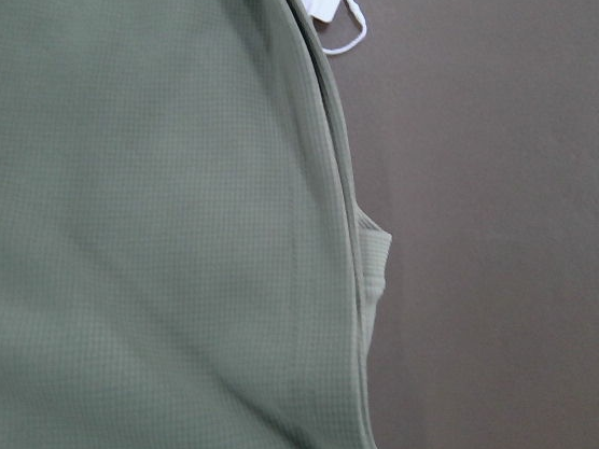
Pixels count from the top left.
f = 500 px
Input: What's the distance from my viewpoint to the spot at pixel column 568, row 414, in m? Leave out the unit.
Output: 0.214
Input: What distance is there between the spot at pixel column 563, row 33 and the spot at pixel column 568, row 414, in m? Leave out the unit.
Output: 0.188
Input: From this vantage point, how far off is the spot at pixel column 167, row 349, in m? Leave out the unit.
Output: 0.184
Input: Estimate how far from the lens the spot at pixel column 563, row 33 is. Give it in m. Leave out the unit.
Output: 0.261
Input: What's the distance to the spot at pixel column 339, row 265 from the camera position, in m? Leave out the unit.
Output: 0.198
Input: How much distance separates the camera from the spot at pixel column 184, row 61, in m? Leave out the unit.
Output: 0.211
Input: Determine the distance from the spot at pixel column 24, row 200 to the spot at pixel column 184, row 61. Give it in m. Leave out the unit.
Output: 0.085
Input: What depth does the camera see the spot at pixel column 24, row 200 at, in m? Leave out the unit.
Output: 0.186
